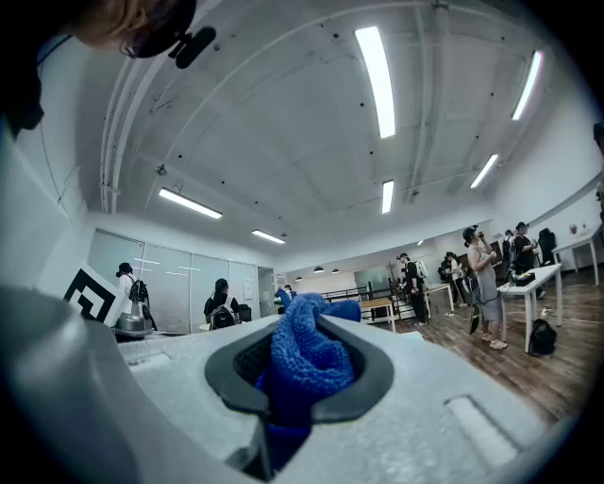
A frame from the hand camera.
the spot at pixel (357,186) range from camera (m): 3.48
the spot at pixel (204,266) distance from the spot at pixel (357,186) (m): 4.40
farther object (the spot at pixel (204,266) | the spot at pixel (264,259)): spot at pixel (264,259)
dist the spot at pixel (319,154) to the spot at pixel (264,259) (m): 3.92
the spot at pixel (191,246) distance from lens (m): 2.93
the spot at pixel (258,216)–the spot at pixel (191,246) distance (m): 1.99
